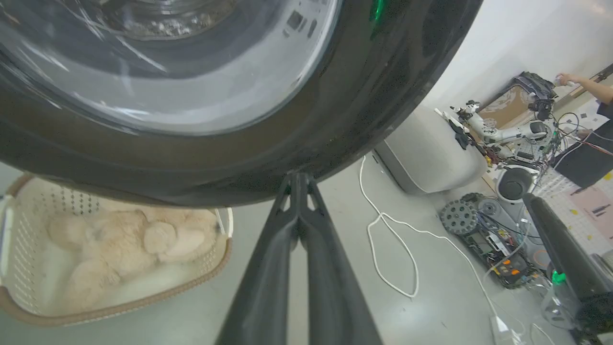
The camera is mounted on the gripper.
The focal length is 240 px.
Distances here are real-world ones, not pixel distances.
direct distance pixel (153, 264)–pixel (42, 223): 20 centimetres.
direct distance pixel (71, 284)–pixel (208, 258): 20 centimetres.
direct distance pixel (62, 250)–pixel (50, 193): 11 centimetres.
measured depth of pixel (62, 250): 39 centimetres.
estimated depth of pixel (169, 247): 40 centimetres.
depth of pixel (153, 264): 40 centimetres.
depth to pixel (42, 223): 37 centimetres.
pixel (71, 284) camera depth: 33 centimetres.
